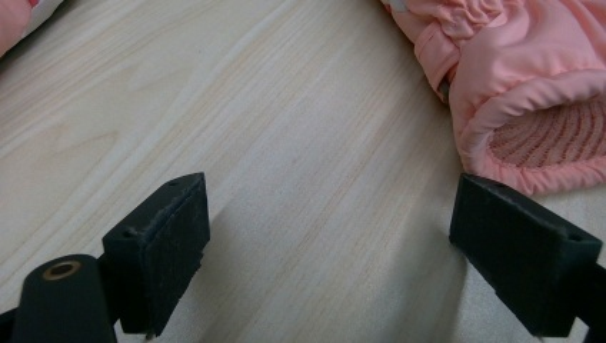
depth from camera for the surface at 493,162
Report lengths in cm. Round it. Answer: 10 centimeters.
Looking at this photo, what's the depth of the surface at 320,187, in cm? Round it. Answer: 11 centimeters.
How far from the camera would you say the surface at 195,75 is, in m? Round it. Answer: 0.14 meters.
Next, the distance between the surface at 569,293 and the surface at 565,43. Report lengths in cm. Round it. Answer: 7 centimeters.
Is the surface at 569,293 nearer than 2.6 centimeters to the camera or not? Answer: Nope.
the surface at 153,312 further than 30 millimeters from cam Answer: Yep.
